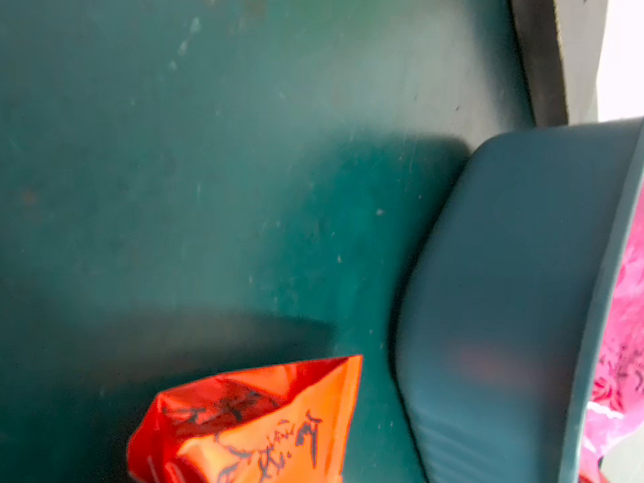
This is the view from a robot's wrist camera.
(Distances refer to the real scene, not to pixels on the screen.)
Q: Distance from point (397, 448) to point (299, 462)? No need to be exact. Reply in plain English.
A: My estimate is 5 inches.
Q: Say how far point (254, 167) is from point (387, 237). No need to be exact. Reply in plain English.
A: Roughly 3 inches.
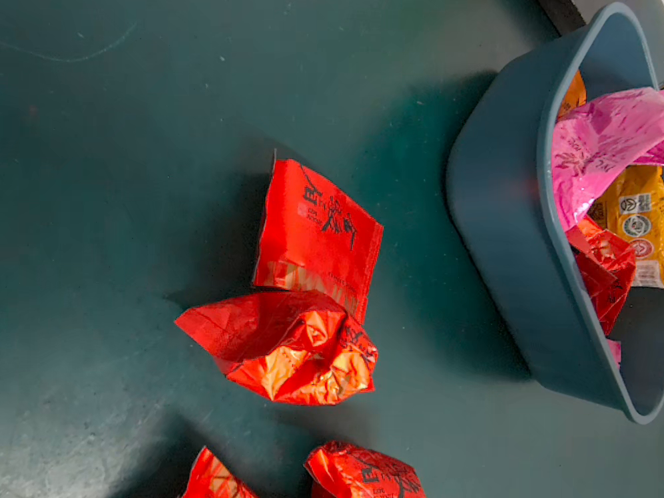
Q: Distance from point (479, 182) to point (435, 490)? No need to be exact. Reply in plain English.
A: My estimate is 7 inches.
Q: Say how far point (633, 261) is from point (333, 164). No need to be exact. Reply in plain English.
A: Roughly 8 inches.
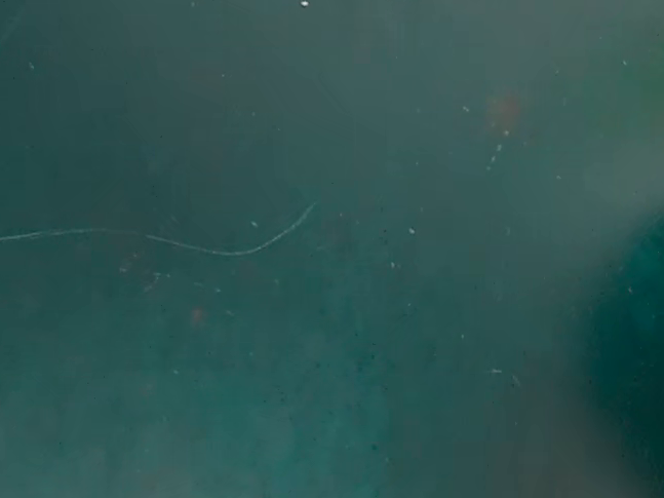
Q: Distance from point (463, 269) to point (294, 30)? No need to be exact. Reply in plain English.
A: My estimate is 4 inches.
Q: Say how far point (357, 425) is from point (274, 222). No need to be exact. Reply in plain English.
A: Roughly 3 inches.
